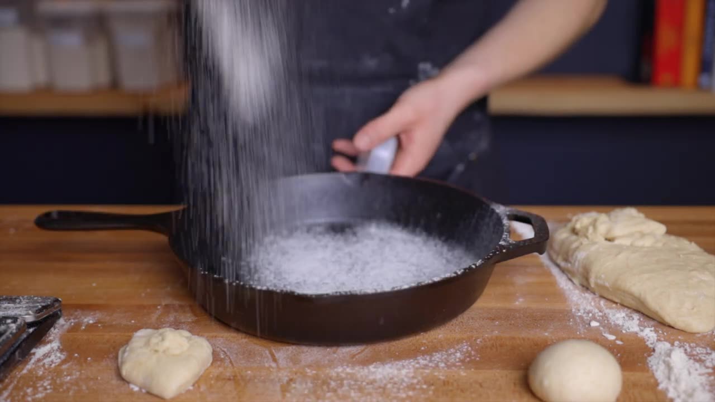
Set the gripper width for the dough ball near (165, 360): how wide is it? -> 7.7 cm
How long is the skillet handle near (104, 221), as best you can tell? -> 13.3 cm
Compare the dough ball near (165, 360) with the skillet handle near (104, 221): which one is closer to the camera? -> The dough ball
